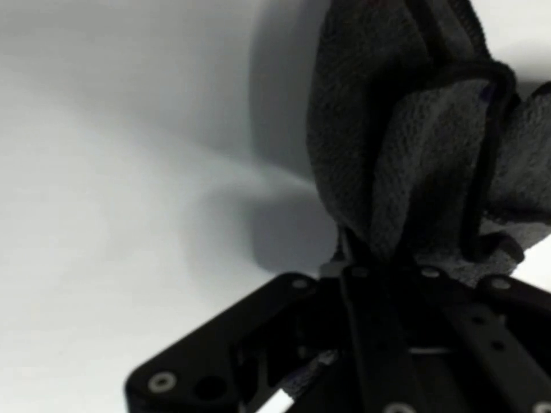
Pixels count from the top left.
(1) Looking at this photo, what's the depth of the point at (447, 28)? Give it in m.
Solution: around 0.146 meters
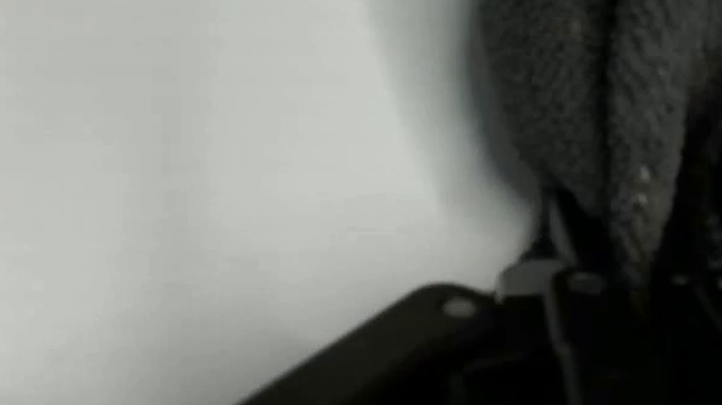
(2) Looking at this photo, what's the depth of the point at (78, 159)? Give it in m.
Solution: around 0.187 meters
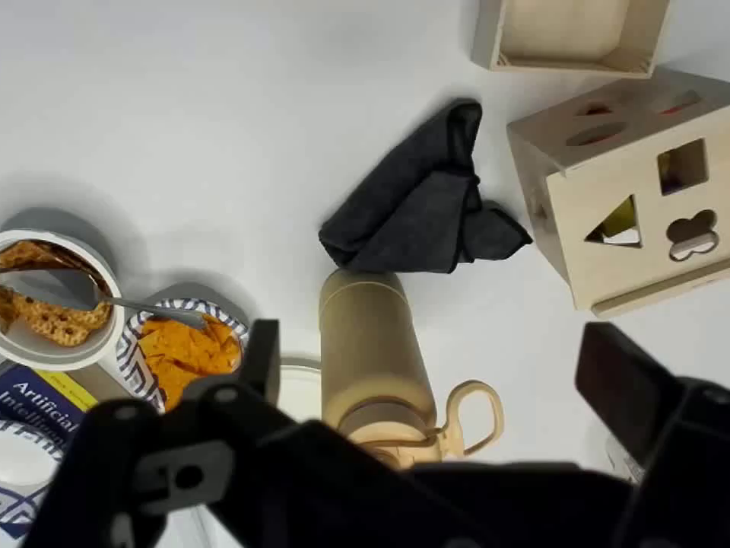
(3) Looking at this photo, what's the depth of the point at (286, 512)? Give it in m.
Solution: around 0.096 meters
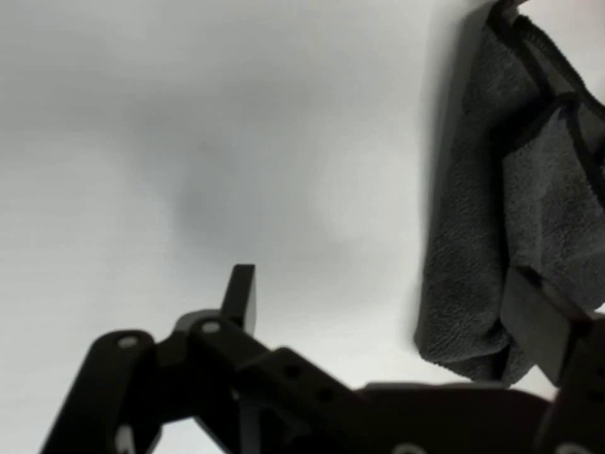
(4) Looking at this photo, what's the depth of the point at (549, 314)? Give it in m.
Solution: around 0.134 meters
